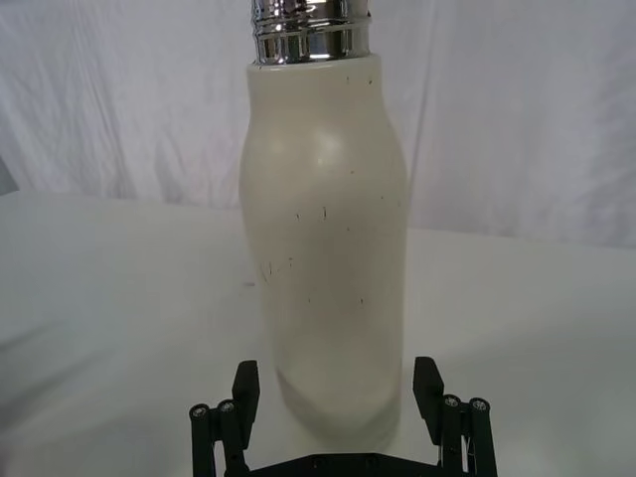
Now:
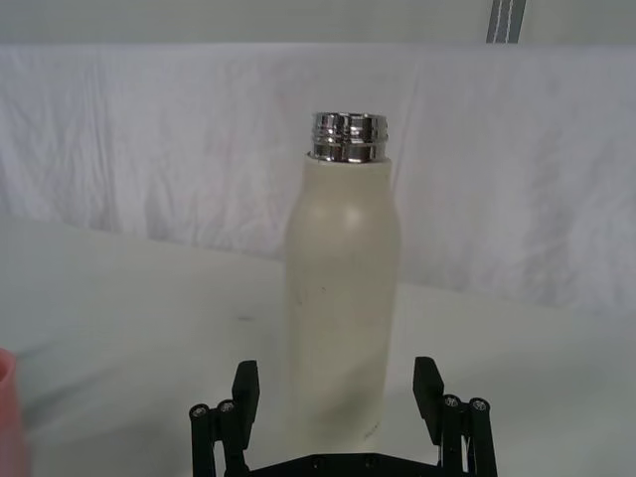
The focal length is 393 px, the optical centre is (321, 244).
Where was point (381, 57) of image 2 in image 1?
out of view
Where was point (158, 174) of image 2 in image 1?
[163, 132]
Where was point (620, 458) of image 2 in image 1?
out of view
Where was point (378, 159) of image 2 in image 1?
[356, 53]
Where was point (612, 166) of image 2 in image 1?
out of view
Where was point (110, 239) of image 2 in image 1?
[123, 207]
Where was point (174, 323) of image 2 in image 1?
[178, 295]
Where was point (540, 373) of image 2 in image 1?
[614, 335]
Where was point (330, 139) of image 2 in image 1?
[278, 26]
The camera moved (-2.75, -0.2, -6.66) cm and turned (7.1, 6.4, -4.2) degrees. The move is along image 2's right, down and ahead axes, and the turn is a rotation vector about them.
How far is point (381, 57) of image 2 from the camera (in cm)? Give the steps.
In image 1: out of view, so can't triangulate
Depth ~ 51.3 cm
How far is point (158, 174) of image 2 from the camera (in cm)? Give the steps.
In image 1: (163, 132)
Lens distortion: small
With the camera's turn undone = (163, 132) rotated by (-7.1, -6.4, 4.2) degrees = (122, 166)
Parallax in x = 122 - 158 = -36 px
Pixels from centre = 122 - 321 = -199 px
Depth = (focal length * move right - pixels from centre * move ahead) / parallax = (393 * (-2.75) - (-199) * (-6.66)) / (-36) = (-1080.75 - 1325.34) / (-36) = -2406.09 / (-36) = 66.8 cm
